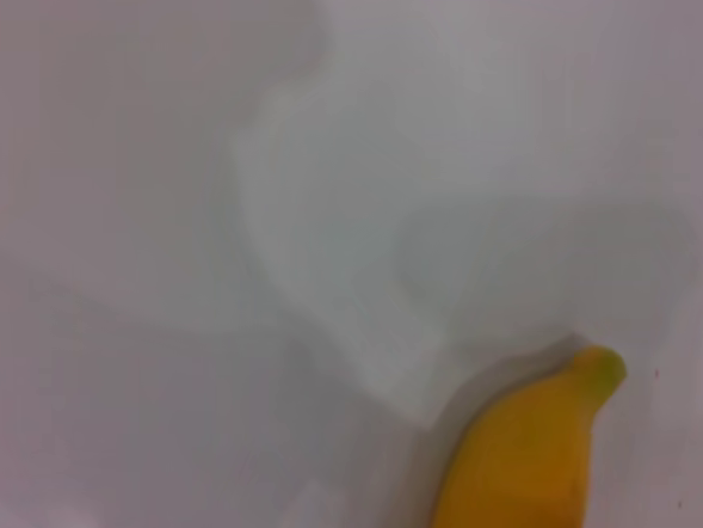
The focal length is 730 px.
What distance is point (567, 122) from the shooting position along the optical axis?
0.715 feet

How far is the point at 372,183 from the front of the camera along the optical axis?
0.191 metres

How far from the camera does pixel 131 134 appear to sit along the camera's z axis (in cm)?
16.5

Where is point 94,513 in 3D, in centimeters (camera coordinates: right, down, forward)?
(-6.0, 5.8, 17.0)

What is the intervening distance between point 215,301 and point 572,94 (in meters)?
0.122

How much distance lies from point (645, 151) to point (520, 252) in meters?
0.056

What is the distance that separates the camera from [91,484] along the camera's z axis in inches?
6.66

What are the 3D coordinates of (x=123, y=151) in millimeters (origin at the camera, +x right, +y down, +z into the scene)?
(-52, -26, 165)

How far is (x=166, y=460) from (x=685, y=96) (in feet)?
0.638

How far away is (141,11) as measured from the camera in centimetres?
16.4

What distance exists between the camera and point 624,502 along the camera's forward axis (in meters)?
0.241

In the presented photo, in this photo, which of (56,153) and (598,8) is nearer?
(56,153)

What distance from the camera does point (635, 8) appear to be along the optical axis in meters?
0.228

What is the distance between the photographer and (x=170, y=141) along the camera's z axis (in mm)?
169

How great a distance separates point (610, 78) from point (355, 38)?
8.7cm

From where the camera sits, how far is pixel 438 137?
0.653 ft

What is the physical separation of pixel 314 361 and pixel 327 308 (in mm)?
14

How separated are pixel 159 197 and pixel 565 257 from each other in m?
0.122

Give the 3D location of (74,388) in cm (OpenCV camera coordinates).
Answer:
(-6.3, 2.9, 16.6)
